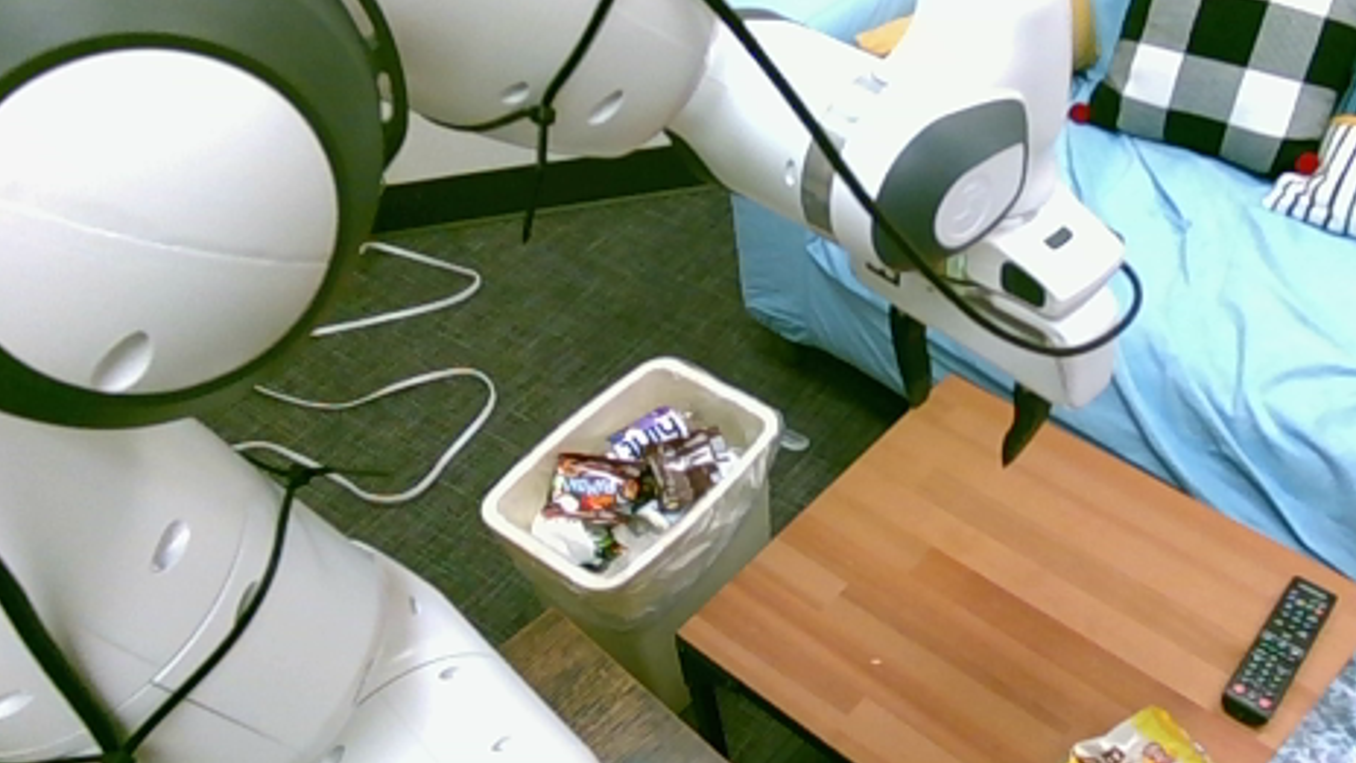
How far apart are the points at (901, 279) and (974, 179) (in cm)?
20.6
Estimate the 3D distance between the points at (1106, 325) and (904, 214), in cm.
18.6
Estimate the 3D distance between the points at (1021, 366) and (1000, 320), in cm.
3.3
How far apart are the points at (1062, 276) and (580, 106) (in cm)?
35.3
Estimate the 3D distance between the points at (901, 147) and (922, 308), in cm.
23.2
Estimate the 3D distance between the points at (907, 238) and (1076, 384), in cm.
18.1
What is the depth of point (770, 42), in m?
0.585
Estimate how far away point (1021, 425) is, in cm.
76.6
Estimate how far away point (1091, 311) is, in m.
0.668
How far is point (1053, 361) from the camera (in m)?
0.694
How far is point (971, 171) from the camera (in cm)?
55.1
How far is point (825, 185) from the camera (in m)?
0.562
